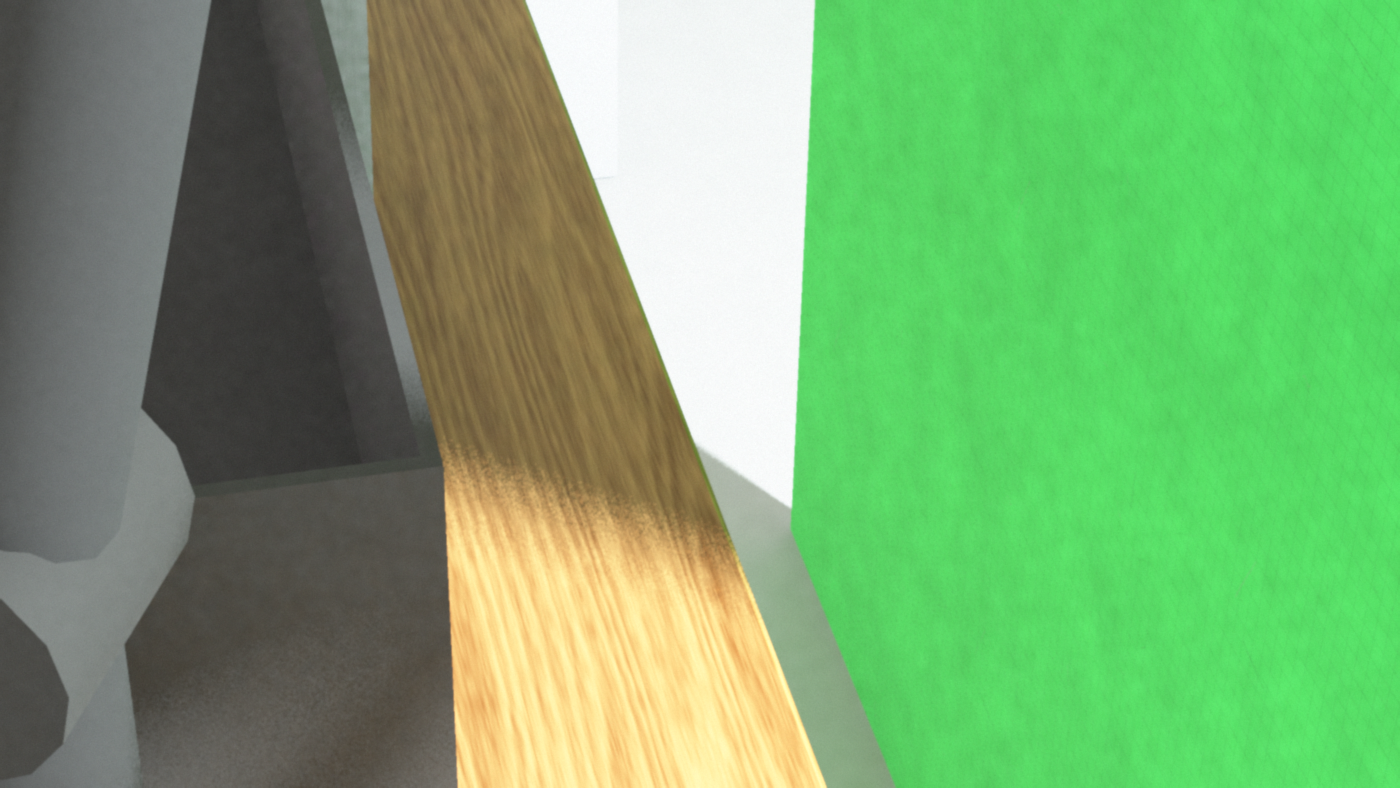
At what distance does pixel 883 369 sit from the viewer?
1881mm

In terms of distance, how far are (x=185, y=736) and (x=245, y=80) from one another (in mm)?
393

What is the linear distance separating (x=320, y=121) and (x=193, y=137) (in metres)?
0.17

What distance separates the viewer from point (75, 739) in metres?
0.65

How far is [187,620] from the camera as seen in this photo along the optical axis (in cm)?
74.3

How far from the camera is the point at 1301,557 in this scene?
1.25 m

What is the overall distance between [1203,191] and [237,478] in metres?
0.55

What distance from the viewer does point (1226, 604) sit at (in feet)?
4.41

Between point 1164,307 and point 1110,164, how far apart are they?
0.09 m

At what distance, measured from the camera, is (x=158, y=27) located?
533 mm

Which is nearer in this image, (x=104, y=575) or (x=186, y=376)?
(x=104, y=575)

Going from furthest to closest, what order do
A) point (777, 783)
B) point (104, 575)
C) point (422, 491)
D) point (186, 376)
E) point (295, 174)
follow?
point (295, 174)
point (186, 376)
point (777, 783)
point (422, 491)
point (104, 575)

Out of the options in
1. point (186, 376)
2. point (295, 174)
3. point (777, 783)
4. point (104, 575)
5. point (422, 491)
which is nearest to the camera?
point (104, 575)

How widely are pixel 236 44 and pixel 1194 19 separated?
1.400ft

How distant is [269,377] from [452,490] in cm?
8.1

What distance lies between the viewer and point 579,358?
971mm

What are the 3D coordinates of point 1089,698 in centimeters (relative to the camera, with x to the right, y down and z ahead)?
(20.4, 15.9, 155.6)

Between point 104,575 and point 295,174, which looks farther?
point 295,174

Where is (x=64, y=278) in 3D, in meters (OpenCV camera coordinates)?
(-0.120, -0.022, 0.563)

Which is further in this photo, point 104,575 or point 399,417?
point 399,417

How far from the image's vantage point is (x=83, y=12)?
523mm

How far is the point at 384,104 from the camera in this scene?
3.591 feet

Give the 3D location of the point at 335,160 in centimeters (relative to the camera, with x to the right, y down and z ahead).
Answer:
(-10.7, -6.9, 87.5)
